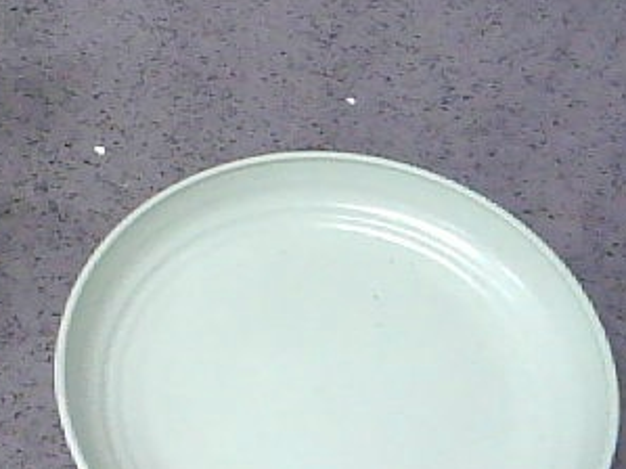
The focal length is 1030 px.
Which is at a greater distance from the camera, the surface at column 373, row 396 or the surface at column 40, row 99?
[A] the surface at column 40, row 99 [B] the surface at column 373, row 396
A

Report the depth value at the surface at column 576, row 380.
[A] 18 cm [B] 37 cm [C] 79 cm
B

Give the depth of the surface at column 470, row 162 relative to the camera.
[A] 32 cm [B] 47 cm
B

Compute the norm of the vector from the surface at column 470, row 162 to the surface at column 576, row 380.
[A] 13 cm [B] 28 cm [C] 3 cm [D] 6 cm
A

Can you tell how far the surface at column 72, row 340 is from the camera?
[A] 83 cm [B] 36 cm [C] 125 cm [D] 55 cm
B

